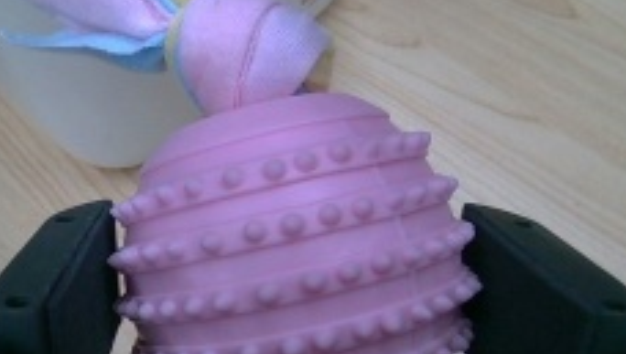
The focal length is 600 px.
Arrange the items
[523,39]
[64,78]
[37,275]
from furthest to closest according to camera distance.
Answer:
[523,39], [64,78], [37,275]

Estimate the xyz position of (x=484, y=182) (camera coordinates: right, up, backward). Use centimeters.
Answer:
(7.3, -0.3, -26.9)

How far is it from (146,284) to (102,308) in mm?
12

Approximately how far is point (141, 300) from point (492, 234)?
5.3cm

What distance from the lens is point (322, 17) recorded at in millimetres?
308

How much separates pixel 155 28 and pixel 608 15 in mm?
280

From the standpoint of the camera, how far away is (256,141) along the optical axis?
0.268 feet

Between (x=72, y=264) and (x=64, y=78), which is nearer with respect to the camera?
(x=72, y=264)

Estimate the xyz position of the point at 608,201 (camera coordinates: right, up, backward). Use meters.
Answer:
(0.122, -0.011, -0.267)

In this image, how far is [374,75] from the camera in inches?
11.51

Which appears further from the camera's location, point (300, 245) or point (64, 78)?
point (64, 78)

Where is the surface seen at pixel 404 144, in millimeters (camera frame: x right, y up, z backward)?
(12, 4, -86)

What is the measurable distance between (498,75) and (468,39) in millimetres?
24

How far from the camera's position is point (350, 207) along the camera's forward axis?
77mm

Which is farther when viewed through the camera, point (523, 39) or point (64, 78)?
point (523, 39)

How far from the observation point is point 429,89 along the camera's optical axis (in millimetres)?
290

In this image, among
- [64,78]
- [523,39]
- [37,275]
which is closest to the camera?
[37,275]

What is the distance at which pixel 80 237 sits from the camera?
83 mm

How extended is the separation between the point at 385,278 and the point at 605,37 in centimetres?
27.5

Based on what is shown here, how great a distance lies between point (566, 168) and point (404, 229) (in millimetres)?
215

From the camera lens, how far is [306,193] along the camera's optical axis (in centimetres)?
7.8

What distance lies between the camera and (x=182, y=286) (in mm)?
78

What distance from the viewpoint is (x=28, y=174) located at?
261mm
